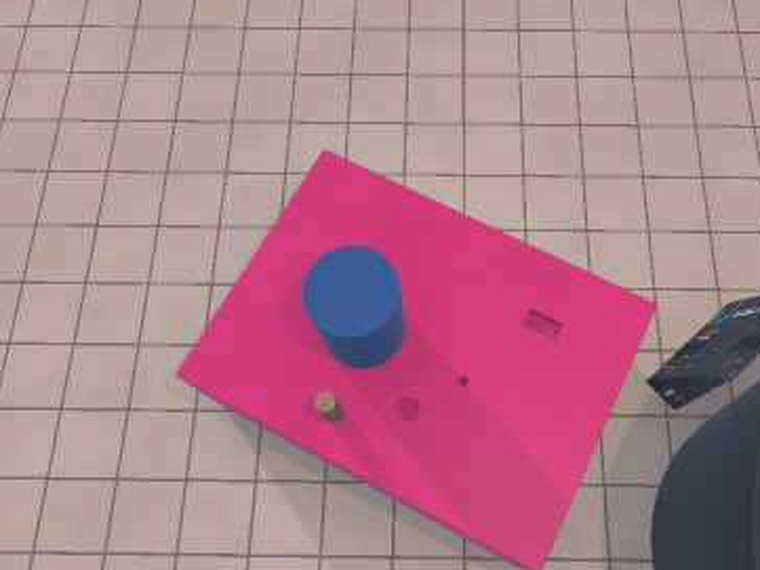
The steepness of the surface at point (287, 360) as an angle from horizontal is 0°.
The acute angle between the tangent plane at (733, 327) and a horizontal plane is 76°.
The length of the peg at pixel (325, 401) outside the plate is 3 centimetres.
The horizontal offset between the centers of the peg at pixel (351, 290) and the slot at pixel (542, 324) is 8 centimetres.
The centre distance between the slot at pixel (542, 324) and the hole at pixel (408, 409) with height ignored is 7 centimetres.
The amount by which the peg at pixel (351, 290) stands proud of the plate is 5 centimetres.
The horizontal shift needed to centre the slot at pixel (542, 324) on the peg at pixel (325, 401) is 10 centimetres.
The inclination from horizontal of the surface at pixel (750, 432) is 88°.
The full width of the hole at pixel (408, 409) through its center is 1 centimetre.
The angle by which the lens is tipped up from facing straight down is 21°.
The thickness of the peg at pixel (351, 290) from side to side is 4 centimetres.
